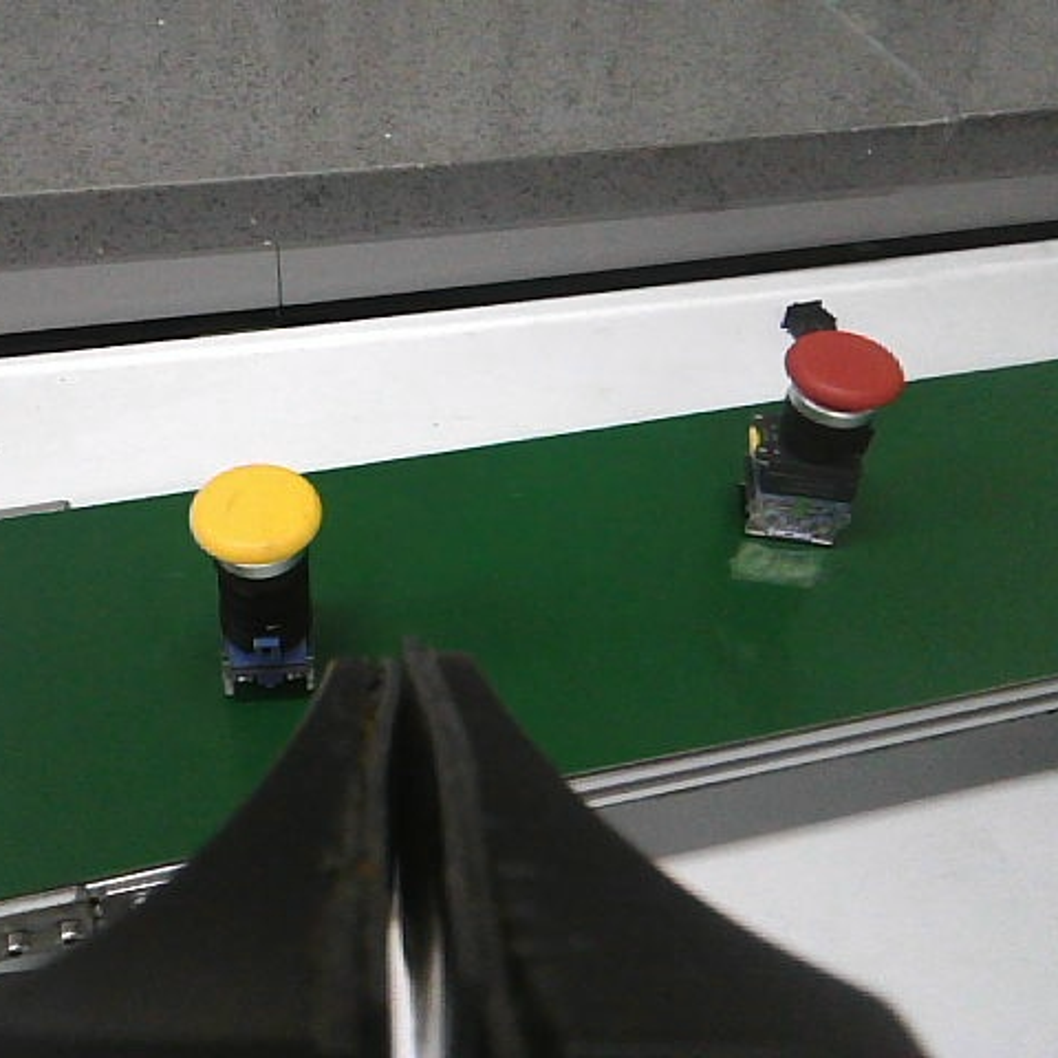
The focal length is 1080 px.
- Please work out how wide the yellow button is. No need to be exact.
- ~4cm
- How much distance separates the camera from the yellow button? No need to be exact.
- ~30cm
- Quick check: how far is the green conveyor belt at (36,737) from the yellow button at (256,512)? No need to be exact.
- ~11cm
